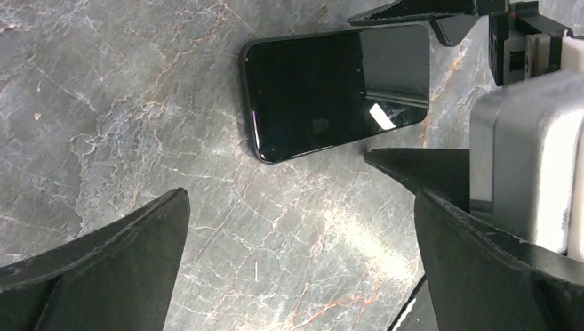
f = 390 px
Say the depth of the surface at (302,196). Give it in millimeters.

~255 millimeters

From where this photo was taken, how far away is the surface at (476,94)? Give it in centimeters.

~32.2 centimeters

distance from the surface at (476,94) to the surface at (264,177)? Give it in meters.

~0.206 meters

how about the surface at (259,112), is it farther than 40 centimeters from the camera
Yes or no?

No

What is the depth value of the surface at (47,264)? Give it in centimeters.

~8.2 centimeters

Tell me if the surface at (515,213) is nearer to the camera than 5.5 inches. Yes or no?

Yes

